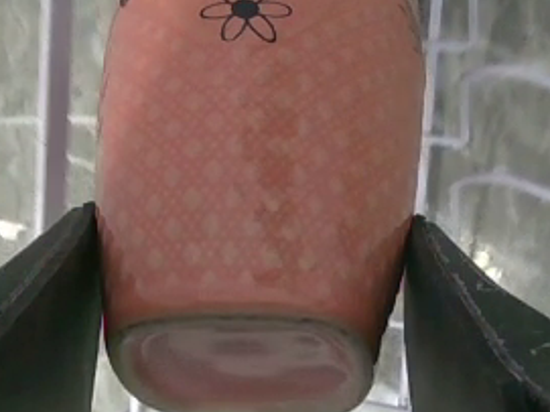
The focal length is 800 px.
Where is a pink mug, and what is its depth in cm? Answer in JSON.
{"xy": [264, 82], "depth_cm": 12.8}
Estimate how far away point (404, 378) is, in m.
0.288
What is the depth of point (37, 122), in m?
0.324
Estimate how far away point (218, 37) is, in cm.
13.3
